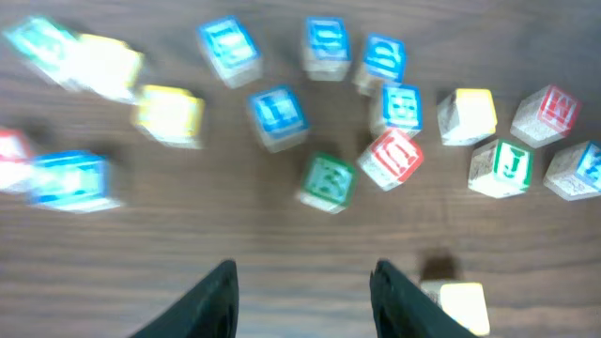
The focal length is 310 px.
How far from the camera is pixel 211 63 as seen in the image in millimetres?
248

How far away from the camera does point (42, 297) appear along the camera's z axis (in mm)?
192

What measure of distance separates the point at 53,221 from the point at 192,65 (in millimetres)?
149

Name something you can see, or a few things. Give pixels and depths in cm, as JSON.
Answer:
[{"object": "plain yellowish cube", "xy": [462, 307], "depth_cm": 19.4}]

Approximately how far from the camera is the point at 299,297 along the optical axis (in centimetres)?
21.2

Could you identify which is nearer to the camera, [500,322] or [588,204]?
[500,322]

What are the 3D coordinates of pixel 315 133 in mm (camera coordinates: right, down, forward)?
(10, -28, 244)

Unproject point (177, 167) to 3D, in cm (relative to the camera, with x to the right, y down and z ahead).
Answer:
(-9.2, -0.1, 22.4)

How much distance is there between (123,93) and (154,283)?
0.456ft

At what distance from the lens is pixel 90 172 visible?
189mm

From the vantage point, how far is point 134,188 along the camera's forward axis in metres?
0.22

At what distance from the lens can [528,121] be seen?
25.6cm

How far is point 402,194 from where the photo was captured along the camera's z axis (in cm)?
24.1

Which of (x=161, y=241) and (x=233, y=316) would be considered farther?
(x=161, y=241)

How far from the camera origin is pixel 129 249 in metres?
0.21

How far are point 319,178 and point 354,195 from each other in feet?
0.15

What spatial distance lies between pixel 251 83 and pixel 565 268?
0.29 metres

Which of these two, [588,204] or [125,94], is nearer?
[125,94]
